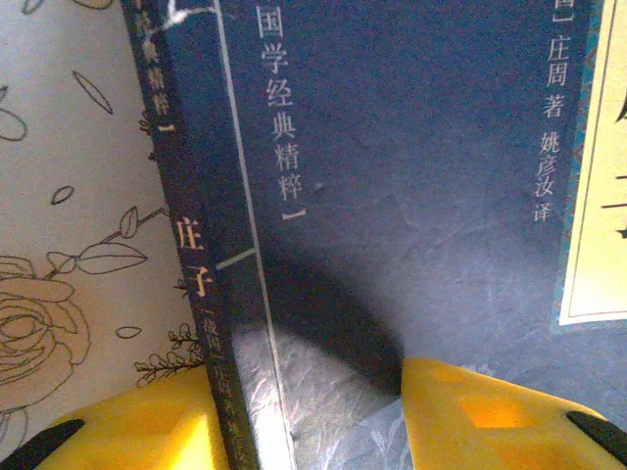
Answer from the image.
Input: Is the gap between the camera and the spot at pixel column 184, row 366 smaller than 4 centimetres?
1. Yes 2. No
Output: 2. No
Input: The spot at pixel column 303, row 436 is how far from the camera?
1. 13.0 centimetres 2. 8.9 centimetres
Output: 2. 8.9 centimetres
Input: Between the spot at pixel column 127, row 105 and the spot at pixel column 184, row 366, what's the distance?
1. 2.7 centimetres 2. 5.7 centimetres 3. 12.1 centimetres
Output: 2. 5.7 centimetres
